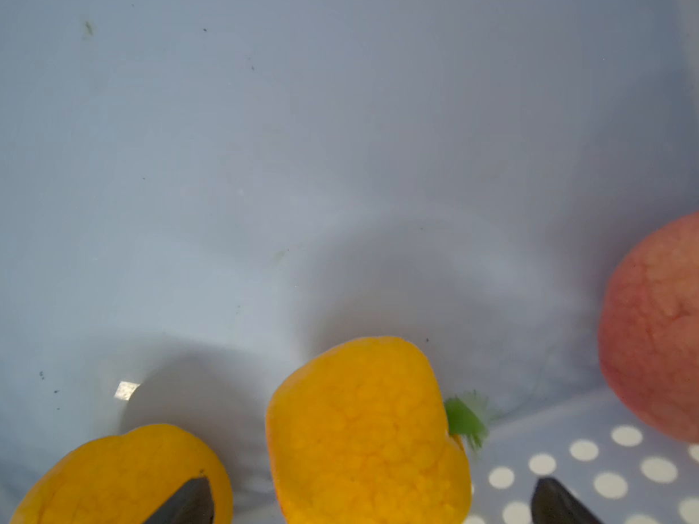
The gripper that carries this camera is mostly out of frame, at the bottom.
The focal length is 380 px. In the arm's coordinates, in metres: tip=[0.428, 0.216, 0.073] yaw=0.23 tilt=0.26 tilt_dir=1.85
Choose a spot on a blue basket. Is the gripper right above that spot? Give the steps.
Blue basket: at (249, 136)
Spot straight below the gripper: (370, 504)
Offset right in the image: about -0.041 m
Offset up in the image: about 0.088 m
Image right, in the arm's axes = (cos(yaw), sin(yaw)) = (cos(0.23), sin(0.23)) = (0.974, 0.228)
Image up, in the arm's axes = (-sin(yaw), cos(yaw)) = (-0.228, 0.974)
Move = offset right * image right + offset up * image up = -0.041 * (0.974, 0.228) + 0.088 * (-0.228, 0.974) = (-0.060, 0.076) m
Goal = tip + move = (0.428, 0.216) + (-0.060, 0.076) = (0.368, 0.292) m
Length of the move = sqrt((-0.060)^2 + 0.076^2) = 0.097 m
Lined up (within 0.02 m)? 0.097 >= 0.02, so no
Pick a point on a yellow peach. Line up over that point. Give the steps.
Yellow peach: at (367, 450)
Spot straight below the gripper: (370, 504)
Offset right in the image: about -0.002 m
Offset up in the image: about 0.011 m
Image right, in the arm's axes = (cos(yaw), sin(yaw)) = (cos(0.23), sin(0.23)) = (0.974, 0.228)
Image up, in the arm's axes = (-sin(yaw), cos(yaw)) = (-0.228, 0.974)
Move = offset right * image right + offset up * image up = -0.002 * (0.974, 0.228) + 0.011 * (-0.228, 0.974) = (-0.004, 0.010) m
Goal = tip + move = (0.428, 0.216) + (-0.004, 0.010) = (0.424, 0.226) m
Length of the move = sqrt((-0.004)^2 + 0.010^2) = 0.011 m
Lined up before moving (within 0.02 m)? 0.011 < 0.02, so yes
